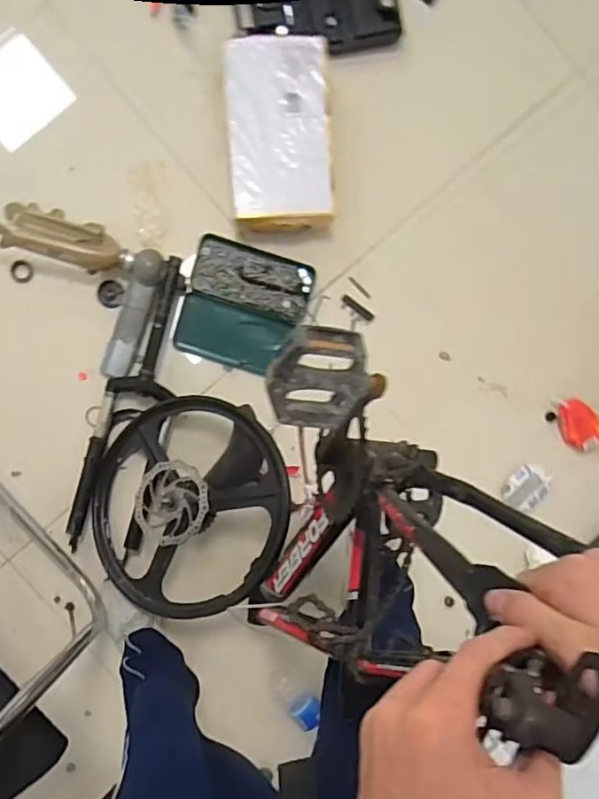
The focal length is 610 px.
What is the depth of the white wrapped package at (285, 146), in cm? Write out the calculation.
Opposite edges: (273, 35), (284, 230)
True span ≈ 38.7 cm
Apparent span = √((284 - 273)² + (230 - 35)²) = 195 px
Depth = focal length × true span / apparent span = 610 × 38.7 / 195 = 121.1 cm
